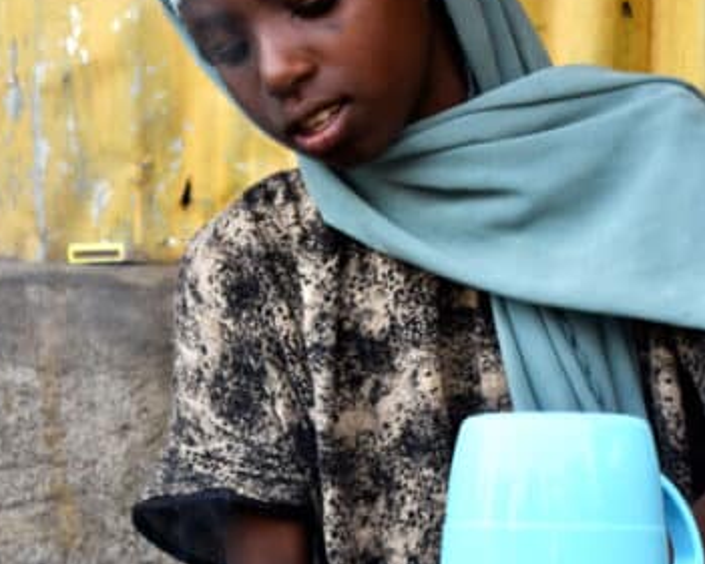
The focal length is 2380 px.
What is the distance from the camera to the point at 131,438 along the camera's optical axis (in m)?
3.06

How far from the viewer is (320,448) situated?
2.56m

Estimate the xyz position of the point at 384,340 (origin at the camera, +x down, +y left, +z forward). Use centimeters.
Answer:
(6, -3, 260)

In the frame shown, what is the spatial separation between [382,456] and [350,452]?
0.04m

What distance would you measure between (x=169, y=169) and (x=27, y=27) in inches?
11.6

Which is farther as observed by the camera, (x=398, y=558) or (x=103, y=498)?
(x=103, y=498)

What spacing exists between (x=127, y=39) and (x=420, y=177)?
0.89 m

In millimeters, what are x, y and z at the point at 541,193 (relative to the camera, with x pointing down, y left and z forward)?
(-94, -201, 2564)

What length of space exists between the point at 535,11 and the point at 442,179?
739 mm

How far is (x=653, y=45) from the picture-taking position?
10.7 feet

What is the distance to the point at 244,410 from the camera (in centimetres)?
258

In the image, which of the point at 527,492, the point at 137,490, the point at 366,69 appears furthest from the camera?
the point at 137,490

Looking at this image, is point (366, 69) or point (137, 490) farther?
point (137, 490)

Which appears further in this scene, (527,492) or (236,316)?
(236,316)

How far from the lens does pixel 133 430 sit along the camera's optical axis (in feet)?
10.0

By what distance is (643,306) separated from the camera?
2.48 m

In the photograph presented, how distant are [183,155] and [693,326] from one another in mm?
1070

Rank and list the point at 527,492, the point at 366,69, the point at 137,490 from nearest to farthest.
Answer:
the point at 527,492 → the point at 366,69 → the point at 137,490

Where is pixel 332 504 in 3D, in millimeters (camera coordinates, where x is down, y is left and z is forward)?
(239, 21, 2553)

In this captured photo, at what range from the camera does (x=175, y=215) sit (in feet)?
10.9

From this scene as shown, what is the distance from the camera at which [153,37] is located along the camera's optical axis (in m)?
3.35

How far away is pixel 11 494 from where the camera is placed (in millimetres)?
3068

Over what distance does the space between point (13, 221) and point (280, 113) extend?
1.00 metres
